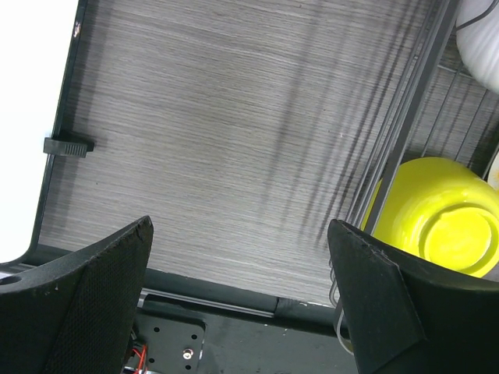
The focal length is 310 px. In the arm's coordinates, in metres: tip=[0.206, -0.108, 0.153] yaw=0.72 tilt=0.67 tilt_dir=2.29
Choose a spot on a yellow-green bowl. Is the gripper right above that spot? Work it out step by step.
Yellow-green bowl: pixel (439, 216)
Spot straight below the gripper: (244, 177)
Error right in the picture ~ 0.139 m
Error up in the picture ~ -0.014 m
Picture right, in the arm's axes = (cos(yaw), sin(yaw)) = (cos(0.72), sin(0.72)) = (0.752, 0.659)
Picture up, in the arm's axes = (-sin(yaw), cos(yaw)) = (-0.659, 0.752)
Move = error right * picture right + error up * picture up = 0.139 * (0.752, 0.659) + (-0.014) * (-0.659, 0.752) = (0.114, 0.081) m
Goal = tip + move = (0.206, -0.108) + (0.114, 0.081) = (0.320, -0.027) m
Distance to move = sqrt(0.114**2 + 0.081**2) = 0.140 m
Lined up (within 0.02 m)? 0.140 >= 0.02, so no
